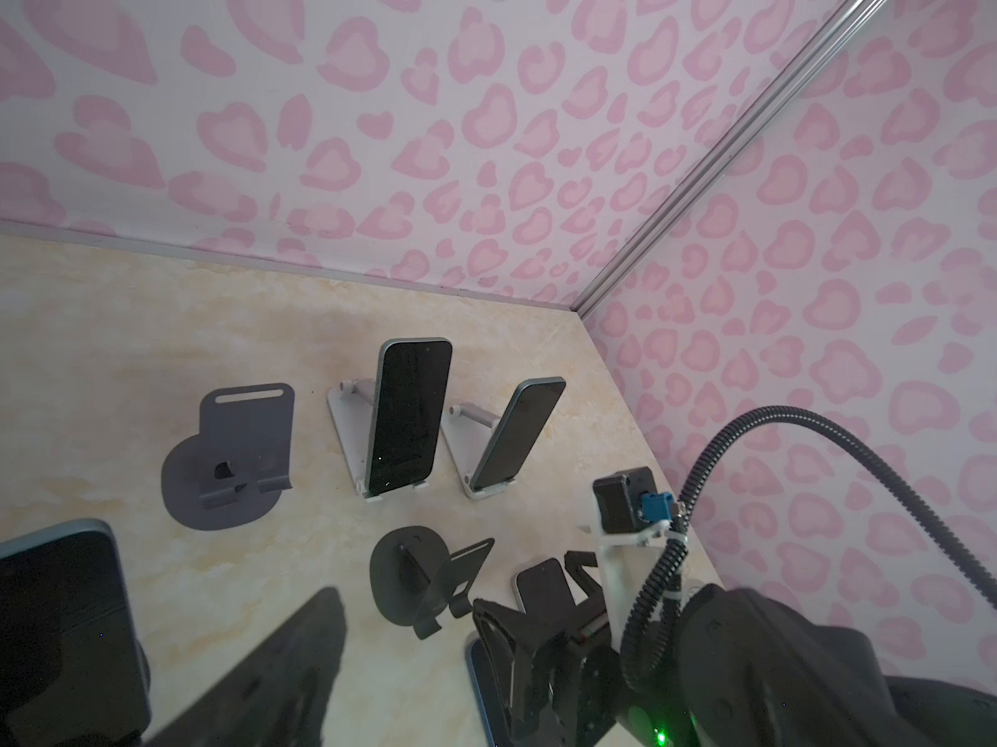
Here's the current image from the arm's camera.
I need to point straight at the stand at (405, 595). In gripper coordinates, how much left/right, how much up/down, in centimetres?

Left: 11.9 cm and down: 25.8 cm.

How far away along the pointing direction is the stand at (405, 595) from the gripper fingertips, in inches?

Approx. 7.7 in.

